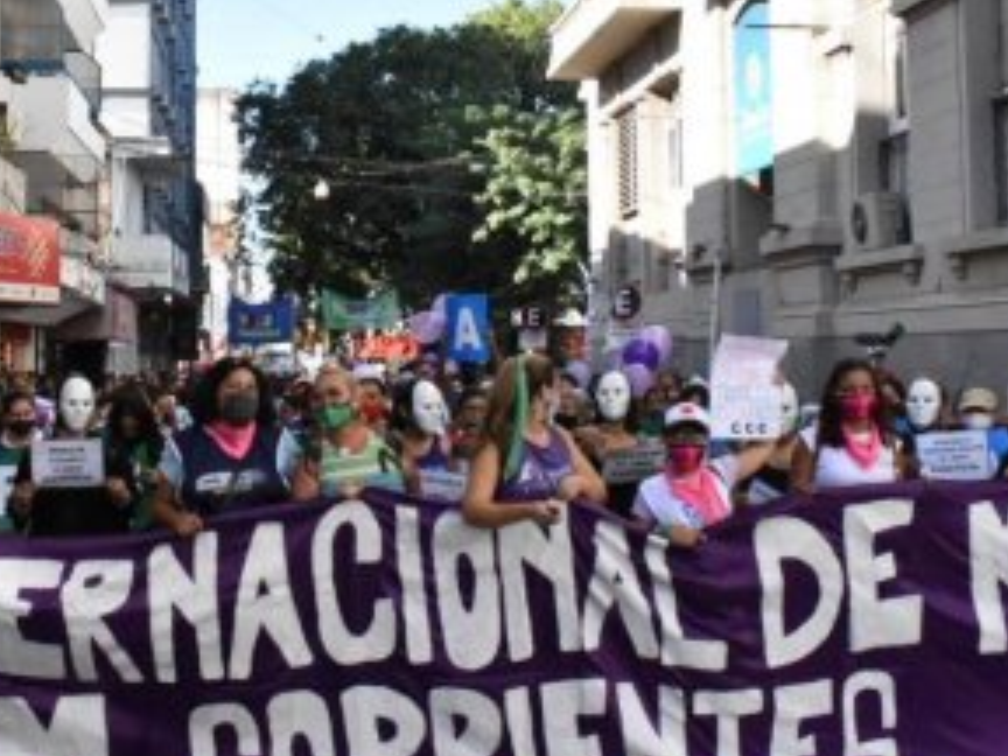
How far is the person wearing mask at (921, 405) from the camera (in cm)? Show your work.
Endpoints: (921, 375), (921, 432)
Physical size ~ 33.1 cm
Apparent size = 432 - 375 = 57 px
Focal length ~ 1740 px
Distance = focal length * physical size / apparent size = 1740 * 33.1 / 57 = 1010.4 cm
